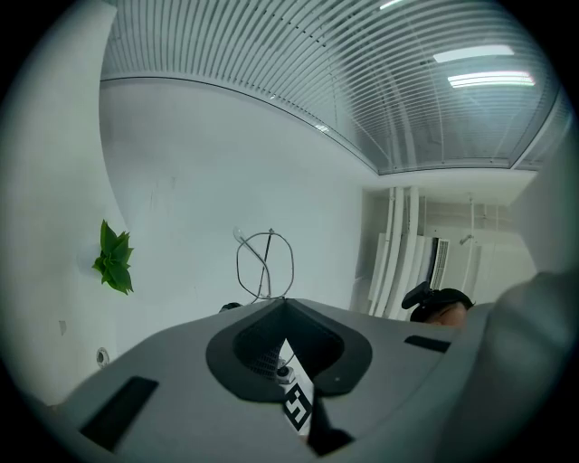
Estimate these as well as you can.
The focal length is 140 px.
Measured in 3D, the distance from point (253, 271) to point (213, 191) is 43 centimetres.
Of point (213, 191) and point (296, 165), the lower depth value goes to point (213, 191).
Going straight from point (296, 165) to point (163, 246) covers 80 centimetres.
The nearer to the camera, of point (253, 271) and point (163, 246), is point (163, 246).
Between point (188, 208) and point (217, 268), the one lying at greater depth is point (217, 268).
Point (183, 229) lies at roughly 47 centimetres from the camera.
